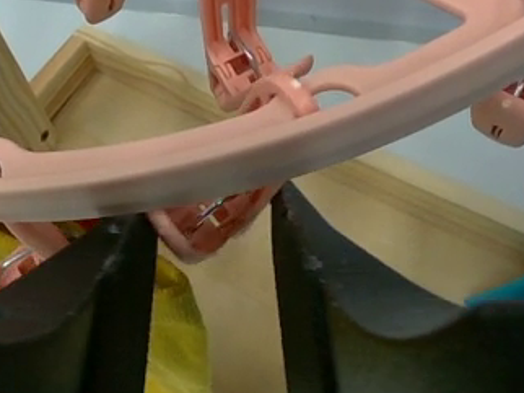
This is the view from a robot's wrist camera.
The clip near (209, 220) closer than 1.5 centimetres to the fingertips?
no
